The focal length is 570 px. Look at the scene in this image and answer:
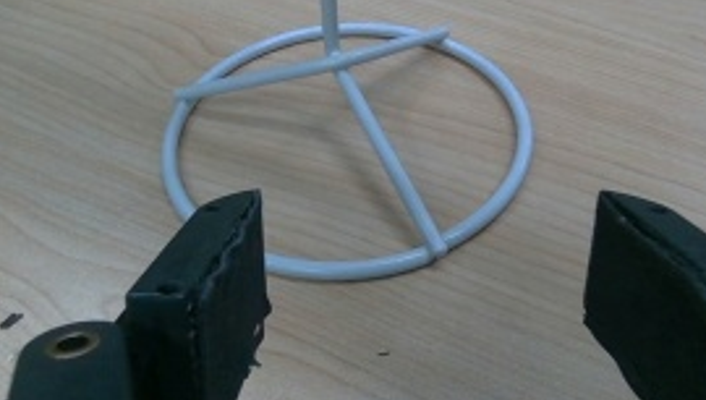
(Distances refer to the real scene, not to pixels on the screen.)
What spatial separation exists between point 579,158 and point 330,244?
94 millimetres

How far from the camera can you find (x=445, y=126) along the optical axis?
0.214 meters

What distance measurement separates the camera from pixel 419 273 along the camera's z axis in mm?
171

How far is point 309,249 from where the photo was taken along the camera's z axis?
0.180 meters

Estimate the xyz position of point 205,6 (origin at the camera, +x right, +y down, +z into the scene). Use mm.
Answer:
(-73, -96, 283)

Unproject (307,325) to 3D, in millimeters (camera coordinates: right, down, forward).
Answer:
(-13, 36, 162)

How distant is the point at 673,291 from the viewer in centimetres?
7.5

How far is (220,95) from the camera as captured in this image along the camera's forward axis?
234 millimetres

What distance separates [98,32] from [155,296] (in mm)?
243

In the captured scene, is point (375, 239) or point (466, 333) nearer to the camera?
point (466, 333)

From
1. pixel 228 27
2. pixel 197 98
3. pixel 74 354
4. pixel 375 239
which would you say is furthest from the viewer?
pixel 228 27

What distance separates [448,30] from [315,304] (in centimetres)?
13.9

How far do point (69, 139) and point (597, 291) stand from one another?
19.9cm

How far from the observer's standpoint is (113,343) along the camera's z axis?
0.066 meters

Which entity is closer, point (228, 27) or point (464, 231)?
point (464, 231)

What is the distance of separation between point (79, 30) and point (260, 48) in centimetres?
9.4

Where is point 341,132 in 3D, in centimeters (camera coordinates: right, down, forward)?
(-0.4, -2.6, 21.6)

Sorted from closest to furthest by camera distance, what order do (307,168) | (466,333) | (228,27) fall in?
(466,333), (307,168), (228,27)

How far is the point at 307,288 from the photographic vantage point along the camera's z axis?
0.558ft

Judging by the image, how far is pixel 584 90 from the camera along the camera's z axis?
0.734 feet

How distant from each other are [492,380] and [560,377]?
1.8cm

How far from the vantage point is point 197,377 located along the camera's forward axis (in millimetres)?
70
